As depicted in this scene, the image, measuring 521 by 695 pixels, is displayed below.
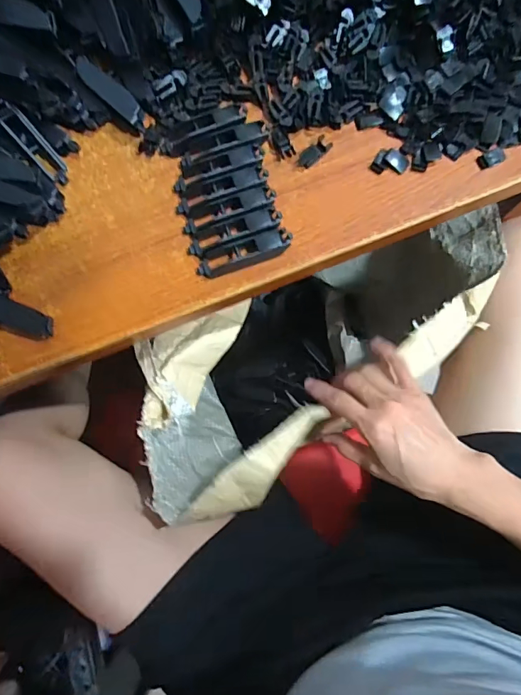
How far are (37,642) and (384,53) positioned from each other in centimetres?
74.6

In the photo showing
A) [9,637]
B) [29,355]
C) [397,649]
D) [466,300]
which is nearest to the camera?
[397,649]

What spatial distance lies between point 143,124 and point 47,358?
0.672 ft

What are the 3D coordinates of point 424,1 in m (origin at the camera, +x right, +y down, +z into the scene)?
(0.128, -0.269, 0.339)

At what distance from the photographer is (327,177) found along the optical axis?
1.162 feet

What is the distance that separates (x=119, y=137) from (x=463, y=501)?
40.0cm

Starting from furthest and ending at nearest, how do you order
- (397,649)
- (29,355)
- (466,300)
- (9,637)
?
1. (9,637)
2. (466,300)
3. (29,355)
4. (397,649)

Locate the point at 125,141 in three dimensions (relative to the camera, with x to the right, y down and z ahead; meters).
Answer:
(-0.114, -0.175, 0.371)

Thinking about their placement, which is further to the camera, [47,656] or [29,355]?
[47,656]

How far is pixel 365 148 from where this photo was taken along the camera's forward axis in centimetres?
35.6

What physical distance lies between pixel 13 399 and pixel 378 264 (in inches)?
18.39

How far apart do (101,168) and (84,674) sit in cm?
64.5

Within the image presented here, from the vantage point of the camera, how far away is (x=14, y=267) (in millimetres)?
357

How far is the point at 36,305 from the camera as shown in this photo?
0.35 meters

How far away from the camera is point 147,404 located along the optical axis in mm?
401

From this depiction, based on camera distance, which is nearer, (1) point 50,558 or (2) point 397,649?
(2) point 397,649

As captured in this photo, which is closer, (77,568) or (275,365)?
(77,568)

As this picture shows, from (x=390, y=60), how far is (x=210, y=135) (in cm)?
15.8

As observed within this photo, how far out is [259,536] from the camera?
0.44m

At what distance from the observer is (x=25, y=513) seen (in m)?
0.35

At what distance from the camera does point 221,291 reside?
1.133 ft

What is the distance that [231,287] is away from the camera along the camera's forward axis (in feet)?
1.12

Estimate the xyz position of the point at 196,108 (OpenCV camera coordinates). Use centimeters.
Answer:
(-5.3, -19.8, 36.1)
